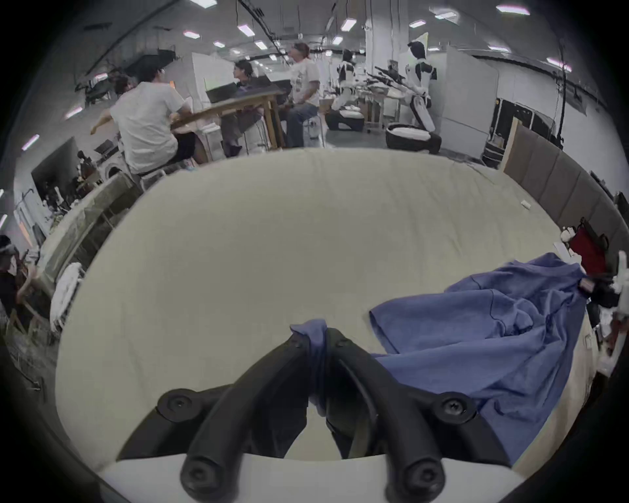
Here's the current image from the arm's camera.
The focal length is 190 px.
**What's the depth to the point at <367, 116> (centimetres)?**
Approx. 317.8 centimetres.

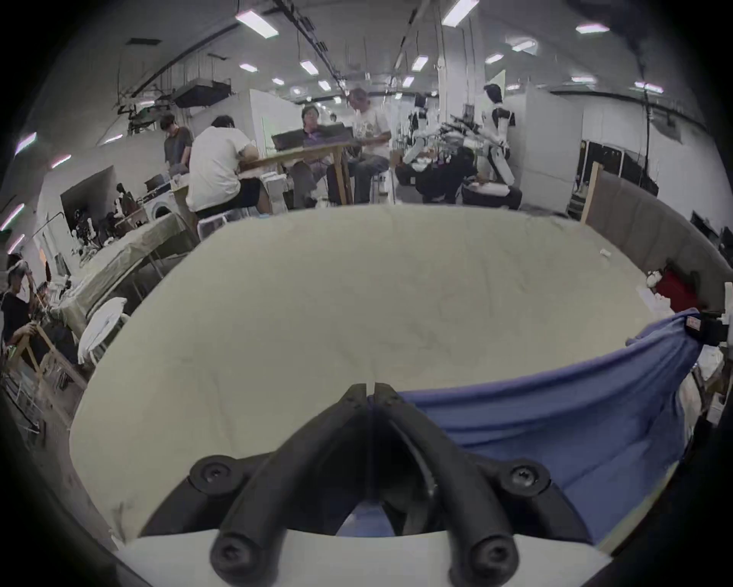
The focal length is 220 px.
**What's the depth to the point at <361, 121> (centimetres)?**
Approx. 165.1 centimetres.

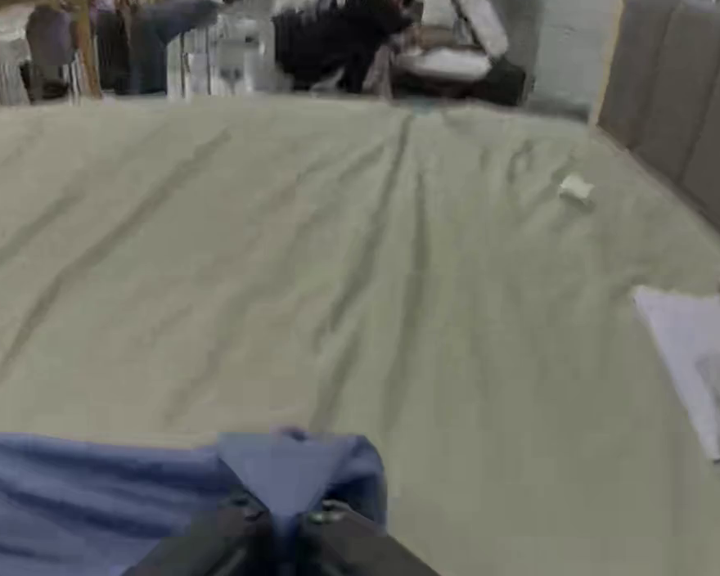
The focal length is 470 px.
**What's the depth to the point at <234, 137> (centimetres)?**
Approx. 67.4 centimetres.

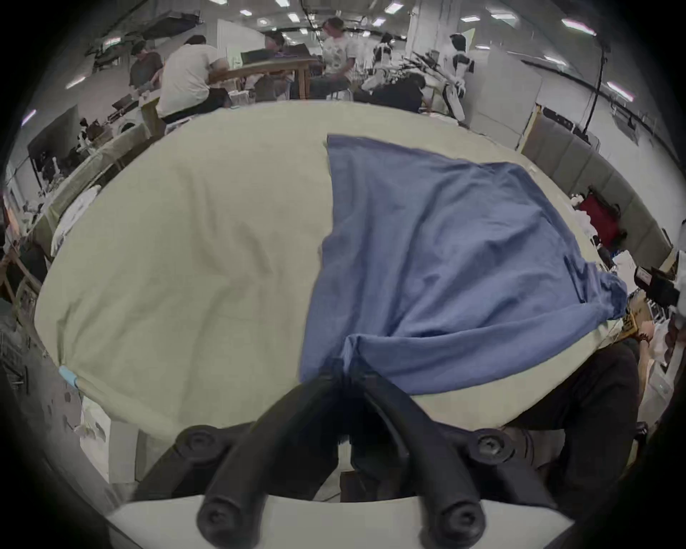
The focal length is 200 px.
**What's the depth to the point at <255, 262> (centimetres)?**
Approx. 17.1 centimetres.

